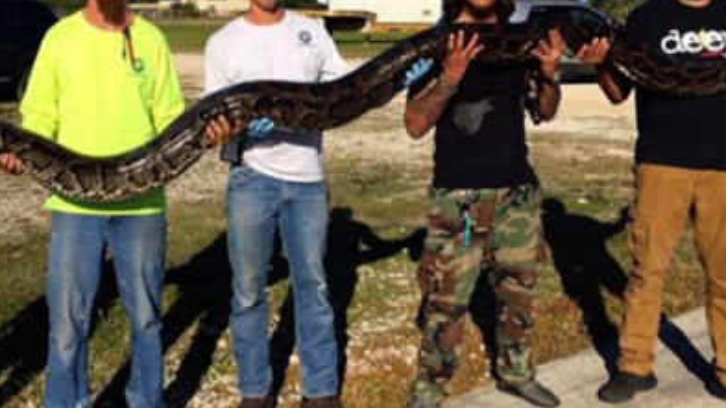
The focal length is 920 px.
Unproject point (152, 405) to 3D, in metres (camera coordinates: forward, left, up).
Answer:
(5.09, 1.16, -1.11)

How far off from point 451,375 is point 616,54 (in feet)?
7.43

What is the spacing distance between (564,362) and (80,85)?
3.82m

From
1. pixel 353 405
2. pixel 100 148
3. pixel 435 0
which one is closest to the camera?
pixel 100 148

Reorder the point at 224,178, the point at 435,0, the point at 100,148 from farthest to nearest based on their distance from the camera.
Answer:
1. the point at 435,0
2. the point at 224,178
3. the point at 100,148

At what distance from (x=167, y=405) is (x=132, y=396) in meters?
0.70

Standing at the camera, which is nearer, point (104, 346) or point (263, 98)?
point (263, 98)

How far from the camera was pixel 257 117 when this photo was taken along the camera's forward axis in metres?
5.12

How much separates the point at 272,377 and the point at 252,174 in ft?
4.78

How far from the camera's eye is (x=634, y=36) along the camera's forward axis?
19.2ft

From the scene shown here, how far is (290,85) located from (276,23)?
37cm

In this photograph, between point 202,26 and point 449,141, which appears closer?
point 449,141

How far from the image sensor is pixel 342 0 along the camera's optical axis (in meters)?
78.4

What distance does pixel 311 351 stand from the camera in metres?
5.54

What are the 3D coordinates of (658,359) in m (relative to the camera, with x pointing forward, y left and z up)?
(6.62, -2.08, -1.09)

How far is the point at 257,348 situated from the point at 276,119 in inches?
54.0

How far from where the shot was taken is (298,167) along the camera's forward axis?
523 cm

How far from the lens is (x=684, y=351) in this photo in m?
6.75

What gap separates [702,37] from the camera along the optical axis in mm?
5757

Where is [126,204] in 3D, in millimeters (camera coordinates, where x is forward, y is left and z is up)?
(4877, 1260, 0)

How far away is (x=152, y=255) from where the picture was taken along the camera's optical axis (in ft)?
16.1

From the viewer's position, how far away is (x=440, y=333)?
551 cm

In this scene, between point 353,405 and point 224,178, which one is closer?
point 353,405
